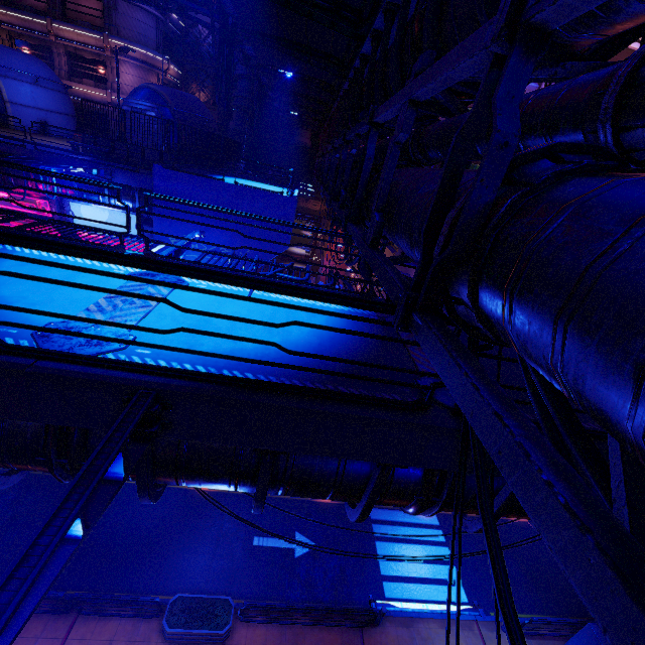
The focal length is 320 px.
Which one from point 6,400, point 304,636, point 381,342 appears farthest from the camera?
point 304,636

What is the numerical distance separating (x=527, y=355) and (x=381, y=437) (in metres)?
2.05

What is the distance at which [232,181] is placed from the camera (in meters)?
17.5

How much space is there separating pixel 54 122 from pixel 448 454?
3499 centimetres

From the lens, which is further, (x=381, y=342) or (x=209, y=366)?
(x=381, y=342)

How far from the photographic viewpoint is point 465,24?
152 inches

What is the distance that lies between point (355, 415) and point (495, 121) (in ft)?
9.47

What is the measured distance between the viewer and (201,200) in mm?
16859

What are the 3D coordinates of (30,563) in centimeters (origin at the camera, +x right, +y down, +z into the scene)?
(-171, 141, 189)

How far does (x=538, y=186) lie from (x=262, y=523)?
56.3 feet

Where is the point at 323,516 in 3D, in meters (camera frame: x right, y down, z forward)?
(0.03, 9.69, 16.11)

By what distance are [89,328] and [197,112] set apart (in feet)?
87.2

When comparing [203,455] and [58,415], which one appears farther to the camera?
[203,455]

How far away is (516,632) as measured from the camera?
245 cm

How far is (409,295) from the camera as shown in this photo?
2875mm

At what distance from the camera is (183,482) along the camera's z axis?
175 inches

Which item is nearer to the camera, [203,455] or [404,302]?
[404,302]

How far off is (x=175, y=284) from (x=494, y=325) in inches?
111

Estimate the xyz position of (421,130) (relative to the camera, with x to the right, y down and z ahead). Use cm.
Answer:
(200, -388, 651)

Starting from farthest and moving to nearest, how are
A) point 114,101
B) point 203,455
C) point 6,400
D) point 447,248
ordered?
1. point 114,101
2. point 203,455
3. point 6,400
4. point 447,248

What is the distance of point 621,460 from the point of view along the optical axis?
1.99 meters

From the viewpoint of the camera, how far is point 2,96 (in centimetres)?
2228

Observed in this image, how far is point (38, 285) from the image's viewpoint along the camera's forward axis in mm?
4945
